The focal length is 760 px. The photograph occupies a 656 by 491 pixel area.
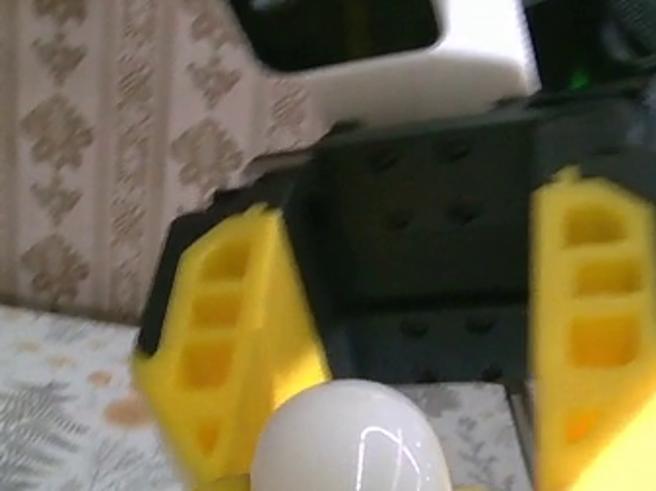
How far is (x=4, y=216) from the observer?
743 millimetres

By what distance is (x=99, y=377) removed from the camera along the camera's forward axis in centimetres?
62.1

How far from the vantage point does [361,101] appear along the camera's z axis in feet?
0.618

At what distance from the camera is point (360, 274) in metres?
0.184

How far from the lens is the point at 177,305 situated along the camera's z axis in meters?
0.147

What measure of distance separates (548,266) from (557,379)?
2.2 cm

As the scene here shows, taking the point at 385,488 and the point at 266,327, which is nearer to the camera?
the point at 385,488

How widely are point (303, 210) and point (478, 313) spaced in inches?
1.89

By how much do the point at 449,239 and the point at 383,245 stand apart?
0.62 inches

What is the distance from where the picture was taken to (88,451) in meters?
0.529

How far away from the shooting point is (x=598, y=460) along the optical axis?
102 mm

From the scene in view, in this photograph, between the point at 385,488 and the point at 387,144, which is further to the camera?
the point at 387,144

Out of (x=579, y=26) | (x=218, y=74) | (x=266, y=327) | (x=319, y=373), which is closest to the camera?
(x=266, y=327)

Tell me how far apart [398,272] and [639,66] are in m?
0.113

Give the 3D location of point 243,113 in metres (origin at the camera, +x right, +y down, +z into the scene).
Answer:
(-0.076, -0.120, 0.690)

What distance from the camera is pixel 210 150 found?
2.310 ft

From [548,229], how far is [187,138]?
0.602m

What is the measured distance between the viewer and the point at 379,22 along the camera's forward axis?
15.1cm

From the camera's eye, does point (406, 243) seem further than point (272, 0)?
Yes

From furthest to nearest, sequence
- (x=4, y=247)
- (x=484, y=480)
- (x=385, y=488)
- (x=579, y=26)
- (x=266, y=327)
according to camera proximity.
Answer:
(x=4, y=247) → (x=484, y=480) → (x=579, y=26) → (x=266, y=327) → (x=385, y=488)

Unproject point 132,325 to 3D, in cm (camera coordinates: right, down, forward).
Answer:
(-19.7, 8.1, 77.2)

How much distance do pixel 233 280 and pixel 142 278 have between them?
24.53 inches

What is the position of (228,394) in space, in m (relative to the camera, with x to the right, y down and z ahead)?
(-0.017, 0.026, 0.130)
